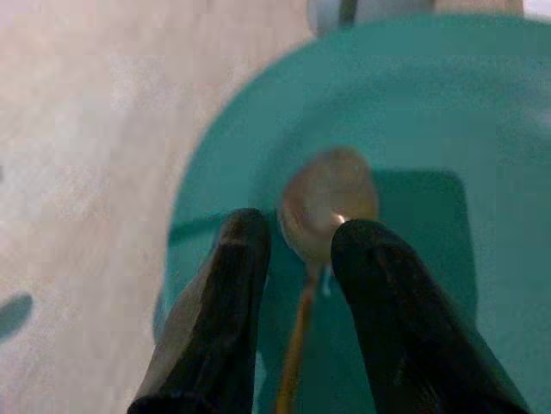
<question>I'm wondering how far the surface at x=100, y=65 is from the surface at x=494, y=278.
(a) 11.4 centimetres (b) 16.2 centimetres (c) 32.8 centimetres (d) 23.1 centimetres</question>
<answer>d</answer>
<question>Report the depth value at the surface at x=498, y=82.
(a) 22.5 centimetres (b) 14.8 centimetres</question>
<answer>b</answer>
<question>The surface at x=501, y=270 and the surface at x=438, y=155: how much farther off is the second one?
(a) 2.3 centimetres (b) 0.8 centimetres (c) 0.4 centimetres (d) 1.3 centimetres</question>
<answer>a</answer>
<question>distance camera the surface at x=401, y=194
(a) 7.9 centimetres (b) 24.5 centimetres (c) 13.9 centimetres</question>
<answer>c</answer>
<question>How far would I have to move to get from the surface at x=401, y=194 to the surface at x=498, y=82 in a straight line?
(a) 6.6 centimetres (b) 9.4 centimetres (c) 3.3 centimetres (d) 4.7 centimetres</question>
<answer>a</answer>
